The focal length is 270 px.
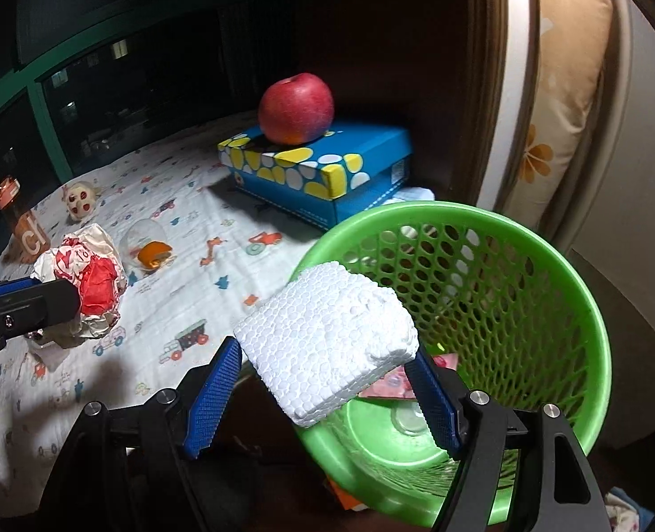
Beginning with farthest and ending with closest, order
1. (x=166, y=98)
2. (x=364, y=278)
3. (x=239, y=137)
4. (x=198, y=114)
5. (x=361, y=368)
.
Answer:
(x=198, y=114) > (x=166, y=98) > (x=239, y=137) > (x=364, y=278) > (x=361, y=368)

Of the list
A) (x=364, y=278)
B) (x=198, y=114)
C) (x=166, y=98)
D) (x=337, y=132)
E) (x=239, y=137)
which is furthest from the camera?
(x=198, y=114)

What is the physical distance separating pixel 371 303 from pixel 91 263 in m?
0.129

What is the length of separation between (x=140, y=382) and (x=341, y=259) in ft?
0.706

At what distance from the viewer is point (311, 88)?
248 millimetres

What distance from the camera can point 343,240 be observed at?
0.742ft

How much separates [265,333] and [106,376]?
22.7 centimetres

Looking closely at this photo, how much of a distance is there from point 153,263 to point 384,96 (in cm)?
36.2

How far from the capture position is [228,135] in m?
0.625

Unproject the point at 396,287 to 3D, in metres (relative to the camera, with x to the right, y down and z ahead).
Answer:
(0.078, 0.024, 0.306)

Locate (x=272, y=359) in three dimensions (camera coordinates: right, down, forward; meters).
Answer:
(-0.021, 0.036, 0.100)

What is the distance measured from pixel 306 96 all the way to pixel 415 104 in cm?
13.5

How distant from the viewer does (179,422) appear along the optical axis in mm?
62

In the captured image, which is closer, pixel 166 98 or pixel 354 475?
pixel 354 475

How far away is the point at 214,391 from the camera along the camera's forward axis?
0.269ft

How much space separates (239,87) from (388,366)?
0.927m

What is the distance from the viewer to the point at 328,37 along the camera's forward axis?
11.88 inches

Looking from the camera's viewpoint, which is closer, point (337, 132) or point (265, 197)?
point (337, 132)

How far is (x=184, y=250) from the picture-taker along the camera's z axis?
318 mm

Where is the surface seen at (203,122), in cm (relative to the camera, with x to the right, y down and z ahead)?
(-38.2, -44.6, 70.5)

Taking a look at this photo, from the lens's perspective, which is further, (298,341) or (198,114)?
(198,114)

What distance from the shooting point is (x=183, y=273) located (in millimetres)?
288

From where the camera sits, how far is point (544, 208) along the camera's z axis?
1.548 ft
